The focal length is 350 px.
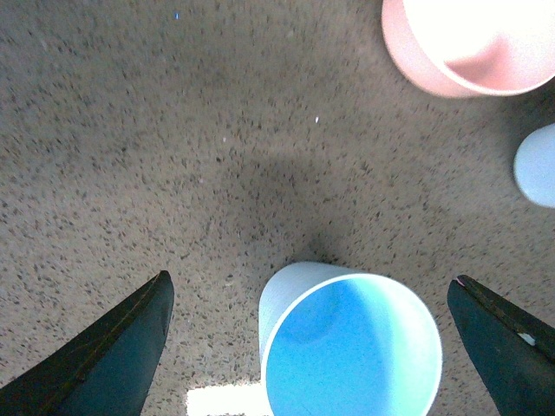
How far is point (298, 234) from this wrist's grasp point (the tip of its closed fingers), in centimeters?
11.8

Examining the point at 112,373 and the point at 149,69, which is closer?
the point at 112,373

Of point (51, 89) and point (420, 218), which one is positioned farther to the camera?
point (420, 218)

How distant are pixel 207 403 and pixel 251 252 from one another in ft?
0.31

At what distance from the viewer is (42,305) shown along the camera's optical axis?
7.47 inches

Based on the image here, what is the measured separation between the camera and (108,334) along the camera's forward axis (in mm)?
73

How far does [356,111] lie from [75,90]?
6.66 inches

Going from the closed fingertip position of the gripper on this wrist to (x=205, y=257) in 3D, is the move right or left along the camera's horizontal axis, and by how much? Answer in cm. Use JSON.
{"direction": "left", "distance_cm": 5.2}

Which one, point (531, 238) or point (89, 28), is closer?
point (89, 28)

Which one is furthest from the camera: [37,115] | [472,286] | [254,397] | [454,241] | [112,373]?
[454,241]

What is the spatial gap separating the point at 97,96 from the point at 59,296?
0.12 meters

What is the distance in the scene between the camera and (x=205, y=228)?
208 millimetres

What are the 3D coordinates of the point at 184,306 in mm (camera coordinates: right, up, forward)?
(-55, -56, 205)

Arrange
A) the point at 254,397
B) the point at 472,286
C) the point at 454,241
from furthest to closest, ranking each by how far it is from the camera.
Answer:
the point at 454,241
the point at 254,397
the point at 472,286

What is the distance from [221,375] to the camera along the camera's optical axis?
0.690 ft

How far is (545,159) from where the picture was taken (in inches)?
8.53

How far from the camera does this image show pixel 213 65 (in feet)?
0.69

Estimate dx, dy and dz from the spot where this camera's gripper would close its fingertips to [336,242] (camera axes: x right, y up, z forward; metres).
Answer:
(0.029, 0.002, 0.121)

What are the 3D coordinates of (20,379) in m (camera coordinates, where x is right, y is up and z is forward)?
(-0.046, -0.030, 0.062)

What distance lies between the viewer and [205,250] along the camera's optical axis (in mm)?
208

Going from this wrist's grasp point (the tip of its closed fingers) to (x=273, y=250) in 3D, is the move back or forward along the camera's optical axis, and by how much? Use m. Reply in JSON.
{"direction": "forward", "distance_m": 0.115}

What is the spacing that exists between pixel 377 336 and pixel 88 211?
0.17 meters

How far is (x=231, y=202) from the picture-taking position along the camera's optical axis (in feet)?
0.69

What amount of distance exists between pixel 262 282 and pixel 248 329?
0.03 metres

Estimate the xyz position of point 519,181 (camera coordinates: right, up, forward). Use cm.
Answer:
(16.8, 2.2, 23.7)

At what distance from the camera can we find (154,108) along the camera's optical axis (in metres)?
0.20
